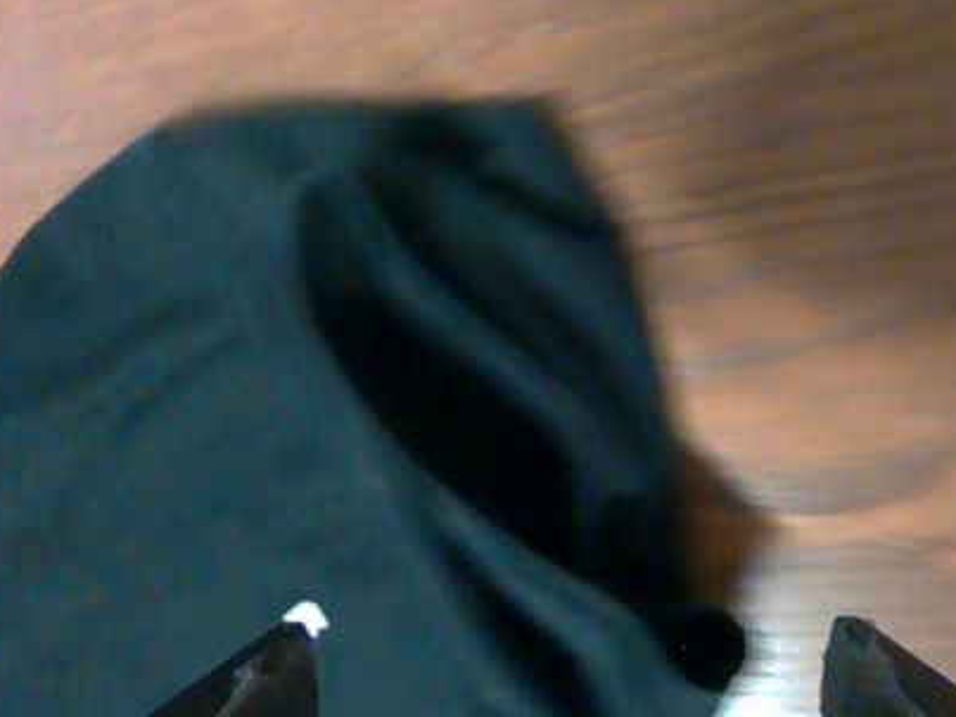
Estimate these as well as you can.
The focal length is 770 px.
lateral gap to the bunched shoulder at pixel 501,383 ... Left: 16 millimeters.
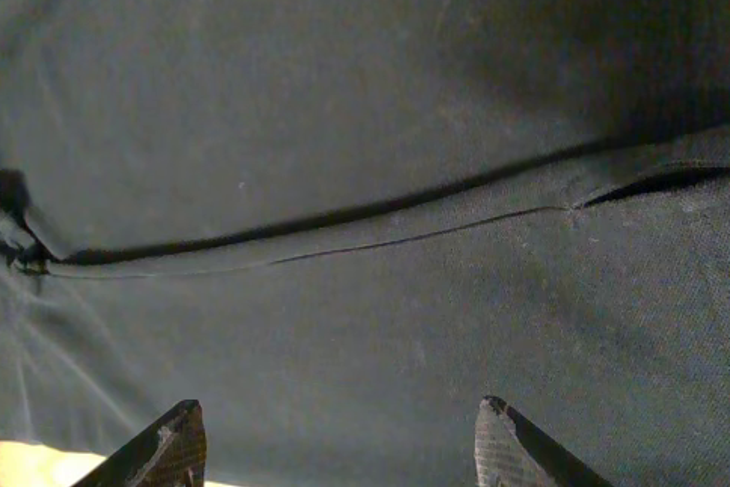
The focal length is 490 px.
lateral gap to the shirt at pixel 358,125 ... Right: 8 millimeters.
